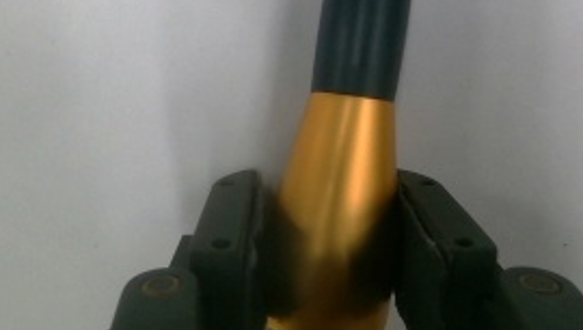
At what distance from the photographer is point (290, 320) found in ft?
0.256

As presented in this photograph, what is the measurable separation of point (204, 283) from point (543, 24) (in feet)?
0.300

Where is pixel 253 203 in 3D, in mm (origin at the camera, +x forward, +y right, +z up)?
(85, -7, -7)

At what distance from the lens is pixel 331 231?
7.9cm

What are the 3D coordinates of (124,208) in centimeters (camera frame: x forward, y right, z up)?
(10.6, -3.8, -1.0)

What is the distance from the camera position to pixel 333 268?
7.8 centimetres

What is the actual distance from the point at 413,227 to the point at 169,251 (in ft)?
0.189

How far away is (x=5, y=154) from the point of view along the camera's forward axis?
0.103 metres

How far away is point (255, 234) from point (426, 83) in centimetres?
5.4

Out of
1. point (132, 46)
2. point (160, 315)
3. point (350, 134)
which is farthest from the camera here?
point (132, 46)

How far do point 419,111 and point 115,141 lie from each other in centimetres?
6.8

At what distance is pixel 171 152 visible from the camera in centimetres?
10.4

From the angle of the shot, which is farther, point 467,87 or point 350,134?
point 467,87

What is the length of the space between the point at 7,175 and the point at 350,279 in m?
0.080

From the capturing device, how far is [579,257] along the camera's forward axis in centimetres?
11.3

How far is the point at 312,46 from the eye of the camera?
0.103 metres

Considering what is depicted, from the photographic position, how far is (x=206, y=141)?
0.343ft

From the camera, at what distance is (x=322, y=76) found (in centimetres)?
8.1

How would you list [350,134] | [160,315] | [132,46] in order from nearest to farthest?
[160,315] → [350,134] → [132,46]

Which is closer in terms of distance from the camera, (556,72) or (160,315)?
(160,315)

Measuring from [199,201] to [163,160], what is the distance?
12 millimetres

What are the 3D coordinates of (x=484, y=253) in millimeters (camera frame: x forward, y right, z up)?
(66, 27, -12)

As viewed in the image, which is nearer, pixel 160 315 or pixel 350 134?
pixel 160 315
